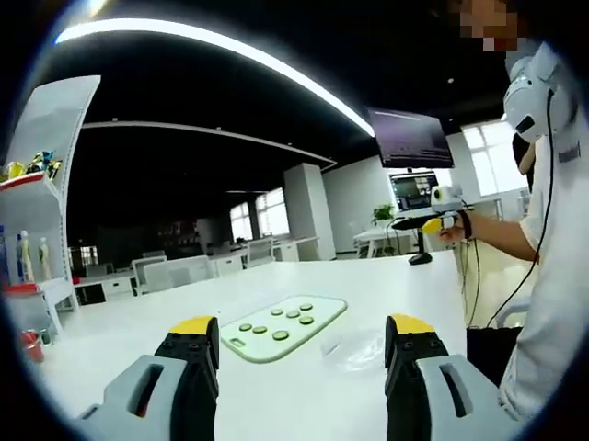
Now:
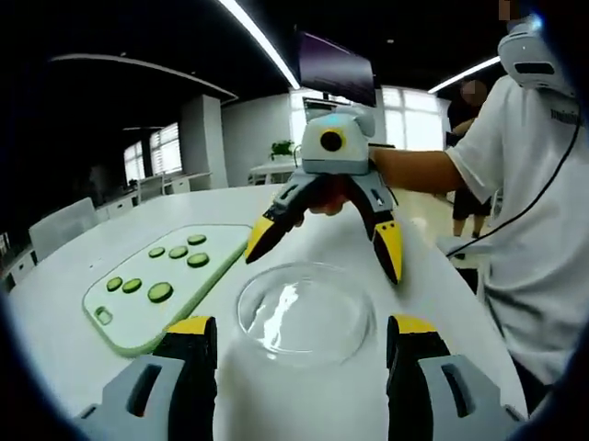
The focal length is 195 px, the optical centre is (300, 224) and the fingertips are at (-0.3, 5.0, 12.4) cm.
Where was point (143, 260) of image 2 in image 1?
[266, 316]
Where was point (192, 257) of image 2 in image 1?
[303, 319]
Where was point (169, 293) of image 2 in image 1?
[286, 336]
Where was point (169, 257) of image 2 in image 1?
[286, 317]
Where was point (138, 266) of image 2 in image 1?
[263, 319]
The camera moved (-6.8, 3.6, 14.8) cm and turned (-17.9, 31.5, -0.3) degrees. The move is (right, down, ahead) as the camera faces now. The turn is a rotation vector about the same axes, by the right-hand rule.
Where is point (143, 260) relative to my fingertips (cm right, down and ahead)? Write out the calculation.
Match in image 1: (266, 316)
Lens distortion: too large to triangulate
Depth by eye ≈ 22.8 cm
Right of the camera ≈ -24.7 cm
Down from the camera ≈ 5.7 cm
From the fingertips = (right, down, depth) - fingertips = (-24.7, 5.7, 22.8) - (-0.3, 5.0, 12.4) = (-24.4, 0.7, 10.4) cm
If I closed now, would that point be between the fingertips? no
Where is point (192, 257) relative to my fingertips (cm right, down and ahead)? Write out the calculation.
Match in image 1: (303, 319)
Lens distortion: too large to triangulate
Depth by eye ≈ 22.7 cm
Right of the camera ≈ -14.2 cm
Down from the camera ≈ 4.5 cm
From the fingertips = (right, down, depth) - fingertips = (-14.2, 4.5, 22.7) - (-0.3, 5.0, 12.4) = (-13.9, -0.5, 10.3) cm
If I closed now, would that point be between the fingertips? no
